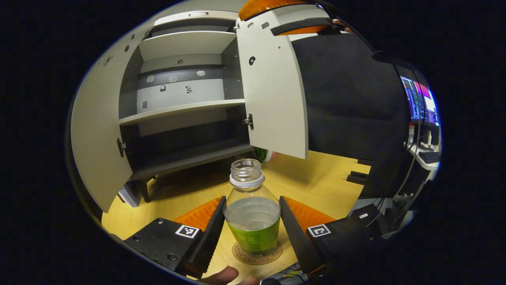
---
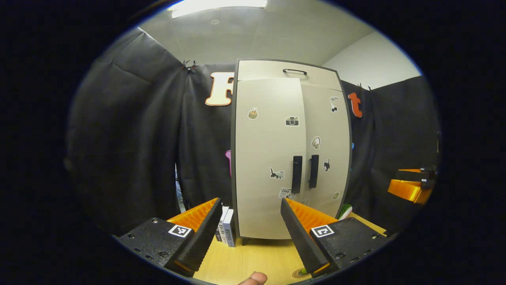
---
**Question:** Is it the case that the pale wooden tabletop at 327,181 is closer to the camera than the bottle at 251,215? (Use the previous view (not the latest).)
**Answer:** no

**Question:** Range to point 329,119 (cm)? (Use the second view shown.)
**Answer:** 40

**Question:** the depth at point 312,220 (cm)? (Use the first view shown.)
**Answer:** 8

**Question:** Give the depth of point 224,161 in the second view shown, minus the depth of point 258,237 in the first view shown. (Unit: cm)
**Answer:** 70

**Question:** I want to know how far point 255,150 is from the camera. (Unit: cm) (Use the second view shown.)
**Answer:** 41

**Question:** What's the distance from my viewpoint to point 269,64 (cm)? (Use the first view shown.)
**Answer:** 28

